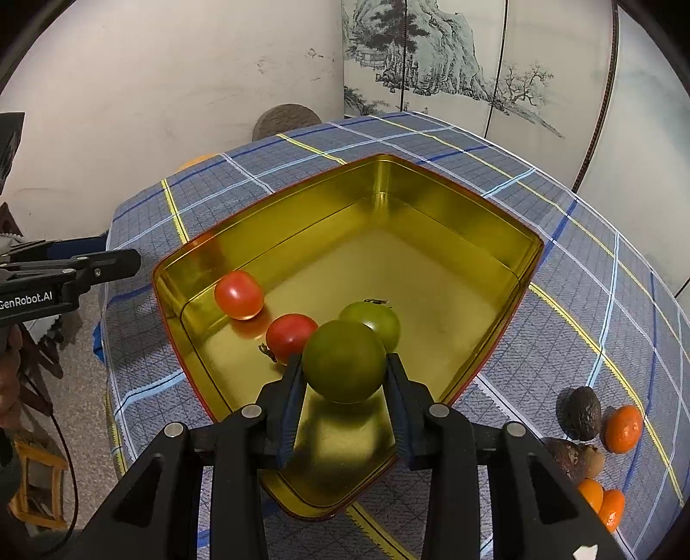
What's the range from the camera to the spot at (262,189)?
28.2 cm.
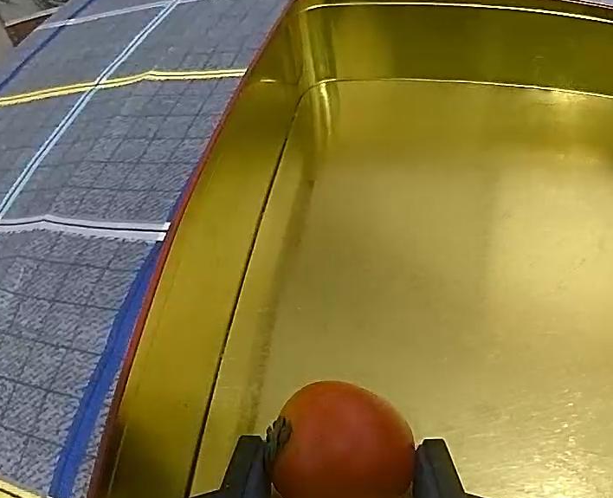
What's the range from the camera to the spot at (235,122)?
15.4 cm.
